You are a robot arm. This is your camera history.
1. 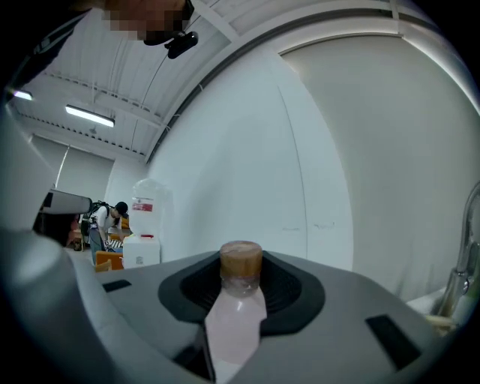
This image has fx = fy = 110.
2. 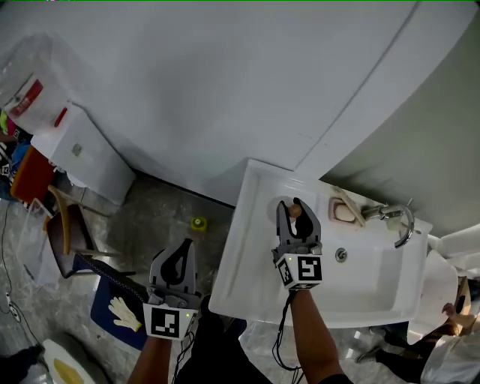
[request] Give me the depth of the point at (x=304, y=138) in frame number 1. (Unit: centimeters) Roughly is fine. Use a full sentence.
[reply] Seen from the camera, the point at (x=304, y=138) in frame number 1 lies at a depth of 27cm.
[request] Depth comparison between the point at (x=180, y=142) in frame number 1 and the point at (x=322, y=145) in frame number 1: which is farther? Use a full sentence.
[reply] Comparing the point at (x=322, y=145) in frame number 1 and the point at (x=180, y=142) in frame number 1, the more distant object is the point at (x=180, y=142) in frame number 1.
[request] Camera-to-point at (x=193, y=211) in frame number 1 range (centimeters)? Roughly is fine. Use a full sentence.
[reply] In camera coordinates, the point at (x=193, y=211) in frame number 1 has a depth of 53cm.
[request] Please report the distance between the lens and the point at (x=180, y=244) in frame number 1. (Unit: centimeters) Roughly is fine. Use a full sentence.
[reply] From the lens, the point at (x=180, y=244) in frame number 1 is about 57cm away.
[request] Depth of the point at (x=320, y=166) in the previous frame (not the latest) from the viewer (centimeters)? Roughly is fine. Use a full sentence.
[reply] In camera coordinates, the point at (x=320, y=166) in the previous frame (not the latest) has a depth of 23cm.
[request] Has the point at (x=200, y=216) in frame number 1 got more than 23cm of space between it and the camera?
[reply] Yes.
